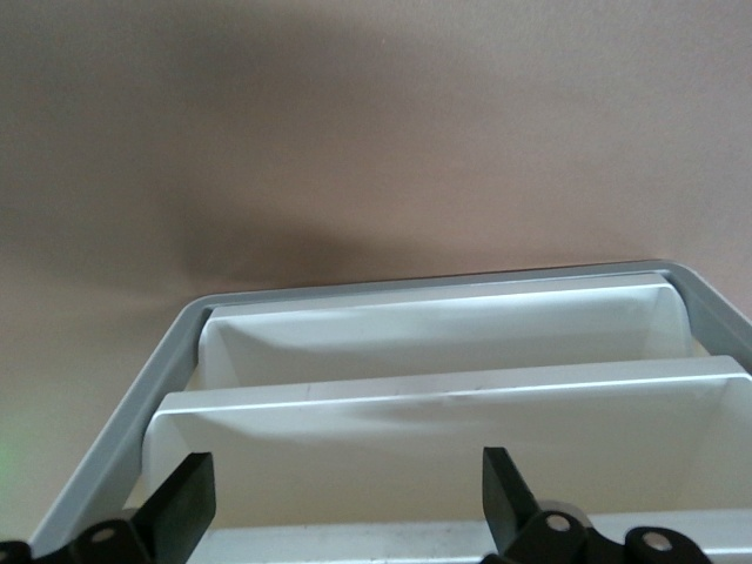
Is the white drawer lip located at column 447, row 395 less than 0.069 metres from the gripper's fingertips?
Yes.
